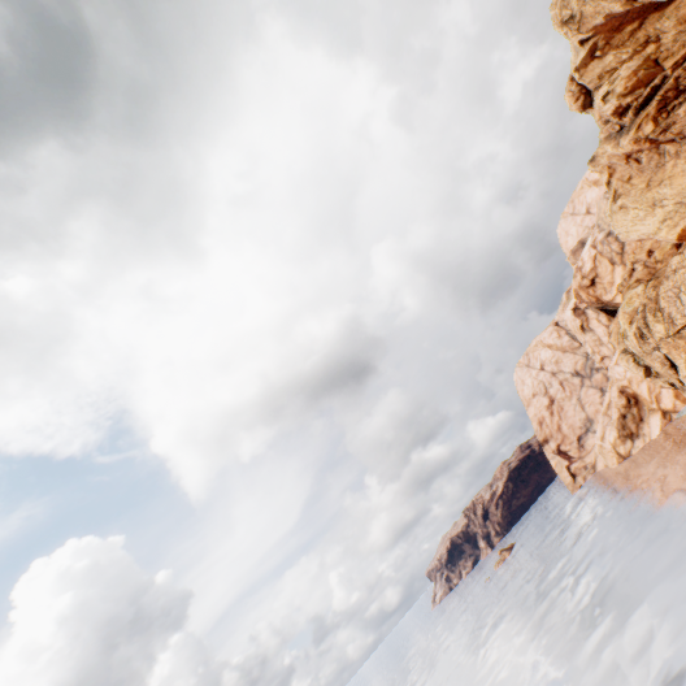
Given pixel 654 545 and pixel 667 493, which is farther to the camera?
pixel 667 493

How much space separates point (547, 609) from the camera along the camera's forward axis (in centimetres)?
4789

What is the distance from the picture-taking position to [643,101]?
40292mm

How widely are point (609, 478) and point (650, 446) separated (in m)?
10.5

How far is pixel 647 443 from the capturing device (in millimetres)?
64749

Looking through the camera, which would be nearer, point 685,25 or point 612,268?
point 685,25

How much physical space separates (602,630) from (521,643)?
18158 millimetres

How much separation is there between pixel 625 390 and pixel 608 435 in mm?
8680

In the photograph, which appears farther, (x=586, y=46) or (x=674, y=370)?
(x=674, y=370)

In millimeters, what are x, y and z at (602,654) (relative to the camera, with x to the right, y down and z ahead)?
(18473, 22079, 30176)

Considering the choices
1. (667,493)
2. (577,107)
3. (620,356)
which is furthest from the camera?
(620,356)

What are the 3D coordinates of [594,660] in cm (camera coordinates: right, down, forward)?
(1808, 2274, 3046)

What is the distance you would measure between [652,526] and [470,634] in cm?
4915

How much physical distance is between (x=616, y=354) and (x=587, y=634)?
53881mm

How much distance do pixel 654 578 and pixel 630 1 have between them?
42548mm

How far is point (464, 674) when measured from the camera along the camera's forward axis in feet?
191

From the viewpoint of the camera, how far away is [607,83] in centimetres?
4030

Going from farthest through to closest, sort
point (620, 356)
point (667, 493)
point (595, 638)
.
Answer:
point (620, 356) → point (667, 493) → point (595, 638)

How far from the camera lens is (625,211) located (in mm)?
54775

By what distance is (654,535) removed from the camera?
3736 cm

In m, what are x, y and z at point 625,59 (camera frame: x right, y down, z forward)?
(25.94, -26.11, 37.57)

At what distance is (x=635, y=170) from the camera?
163ft

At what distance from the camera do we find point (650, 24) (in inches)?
1332
